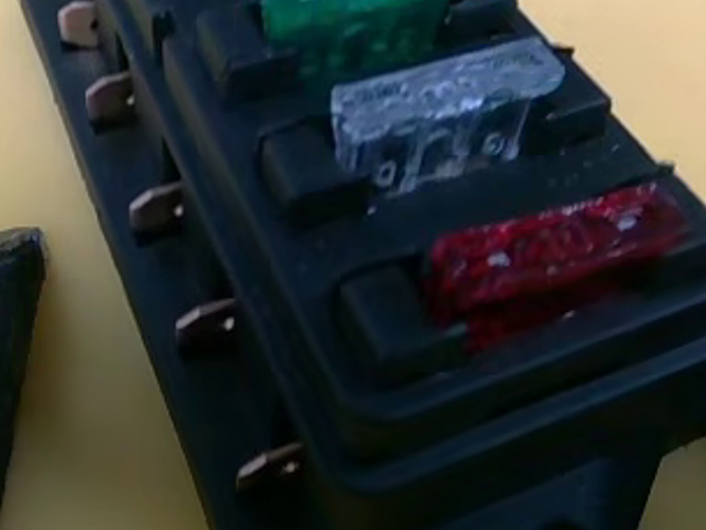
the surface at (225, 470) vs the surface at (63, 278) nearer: surface at (225, 470)
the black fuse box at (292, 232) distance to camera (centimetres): 7.6
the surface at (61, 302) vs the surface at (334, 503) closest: surface at (334, 503)
